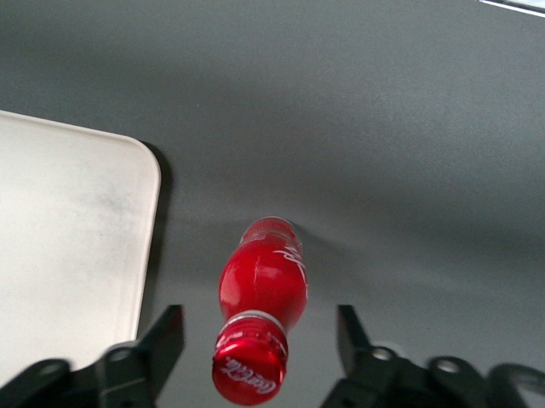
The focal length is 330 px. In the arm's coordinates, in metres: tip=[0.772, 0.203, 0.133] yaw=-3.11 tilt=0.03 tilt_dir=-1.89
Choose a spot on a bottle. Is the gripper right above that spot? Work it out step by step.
Bottle: at (264, 278)
Going straight down, the gripper lands at: (256, 316)
Gap right in the picture: about 0.004 m
Gap up in the picture: about 0.015 m
Picture right, in the arm's axes = (cos(yaw), sin(yaw)) = (cos(-3.11), sin(-3.11)) = (-1.000, -0.032)
Picture up, in the arm's axes = (-sin(yaw), cos(yaw)) = (0.032, -1.000)
Move = gap right * picture right + gap up * picture up = 0.004 * (-1.000, -0.032) + 0.015 * (0.032, -1.000) = (-0.004, -0.015) m
Goal = tip + move = (0.772, 0.203) + (-0.004, -0.015) = (0.768, 0.188) m
Distance to move = sqrt((-0.004)^2 + (-0.015)^2) = 0.016 m
Lined up (within 0.02 m)? 0.016 < 0.02, so yes
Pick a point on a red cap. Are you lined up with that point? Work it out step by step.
Red cap: at (250, 356)
Going straight down, the gripper lands at: (256, 316)
Gap right in the picture: about 0.001 m
Gap up in the picture: about 0.005 m, ignoring height (the point only appears below the landing spot because of the viewpoint)
Picture right, in the arm's axes = (cos(yaw), sin(yaw)) = (cos(-3.11), sin(-3.11)) = (-1.000, -0.032)
Picture up, in the arm's axes = (-sin(yaw), cos(yaw)) = (0.032, -1.000)
Move = gap right * picture right + gap up * picture up = 0.001 * (-1.000, -0.032) + 0.005 * (0.032, -1.000) = (-0.001, -0.005) m
Goal = tip + move = (0.772, 0.203) + (-0.001, -0.005) = (0.771, 0.198) m
Distance to move = sqrt((-0.001)^2 + (-0.005)^2) = 0.005 m
Lined up (within 0.02 m)? 0.005 < 0.02, so yes
